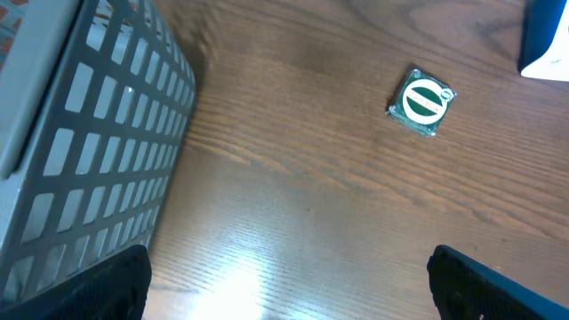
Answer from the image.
Please determine whether the spot at pixel 49,252 is closer to the camera than the spot at pixel 531,195. (yes/no)

Yes

How far into the scene is the spot at pixel 284,91, counting from the camera in cm? A rough figure will do.

39 cm

Please report the distance between the lens and the spot at pixel 517,231. I need it in cm. A rough figure will do.

37 cm

How far off is the spot at pixel 407,160 from whoever took this picture in cm? A rough figure will do.

38 cm

The spot at pixel 481,37 is less than 16 cm from camera, true? (yes/no)

No

Say the depth of the spot at pixel 537,276. I need it in cm. A rough figure will do.

37 cm

What distance is there between the spot at pixel 407,160 and the spot at pixel 517,231 in cm? A rough figure will do.

17 cm

